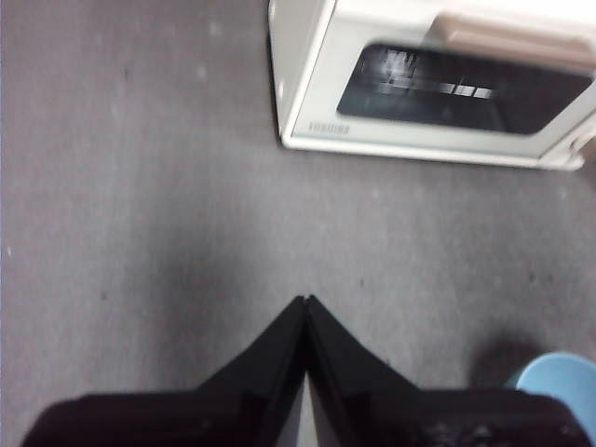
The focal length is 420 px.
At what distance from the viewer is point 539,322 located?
42.0 cm

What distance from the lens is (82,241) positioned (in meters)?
0.346

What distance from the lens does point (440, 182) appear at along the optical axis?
478 mm

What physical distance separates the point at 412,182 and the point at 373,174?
45 millimetres

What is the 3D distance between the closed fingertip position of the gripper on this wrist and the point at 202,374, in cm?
22.8

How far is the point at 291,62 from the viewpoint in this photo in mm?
381

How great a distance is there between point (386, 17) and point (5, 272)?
337mm

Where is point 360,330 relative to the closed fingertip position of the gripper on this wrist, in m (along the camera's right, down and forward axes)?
(0.048, 0.063, 0.246)

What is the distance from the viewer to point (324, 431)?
0.306 feet

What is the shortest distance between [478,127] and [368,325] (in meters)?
0.226

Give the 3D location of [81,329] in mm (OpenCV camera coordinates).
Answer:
(-166, 78, 315)

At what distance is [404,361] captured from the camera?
36.5 centimetres

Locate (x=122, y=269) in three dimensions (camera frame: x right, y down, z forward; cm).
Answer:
(-14.8, 3.7, 34.4)

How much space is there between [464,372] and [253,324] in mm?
190

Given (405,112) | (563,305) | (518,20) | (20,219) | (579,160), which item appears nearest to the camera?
(518,20)

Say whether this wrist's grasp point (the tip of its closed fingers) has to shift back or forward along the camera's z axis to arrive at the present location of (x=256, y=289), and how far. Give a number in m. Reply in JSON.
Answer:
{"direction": "forward", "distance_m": 0.240}

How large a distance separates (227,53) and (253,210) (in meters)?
0.209

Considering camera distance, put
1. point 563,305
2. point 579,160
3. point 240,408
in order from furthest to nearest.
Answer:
point 579,160 → point 563,305 → point 240,408

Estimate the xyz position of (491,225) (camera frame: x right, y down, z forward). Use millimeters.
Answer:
(204, 2, 465)

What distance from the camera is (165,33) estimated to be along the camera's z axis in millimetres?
480

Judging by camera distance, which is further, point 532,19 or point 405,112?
point 405,112

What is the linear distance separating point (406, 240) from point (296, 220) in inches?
4.50

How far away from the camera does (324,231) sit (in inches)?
16.11

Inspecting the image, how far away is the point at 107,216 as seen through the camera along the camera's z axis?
1.185 feet

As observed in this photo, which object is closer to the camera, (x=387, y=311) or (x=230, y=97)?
(x=387, y=311)

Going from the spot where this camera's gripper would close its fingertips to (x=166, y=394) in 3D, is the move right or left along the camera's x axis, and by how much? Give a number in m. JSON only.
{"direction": "left", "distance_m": 0.020}

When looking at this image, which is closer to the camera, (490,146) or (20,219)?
(20,219)
